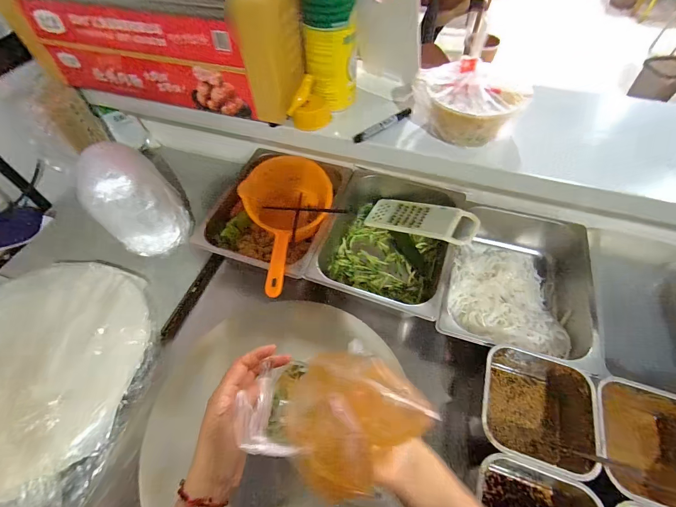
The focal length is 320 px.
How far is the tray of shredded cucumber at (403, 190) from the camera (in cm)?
72.2
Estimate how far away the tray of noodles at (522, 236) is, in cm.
65.1
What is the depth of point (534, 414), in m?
0.466
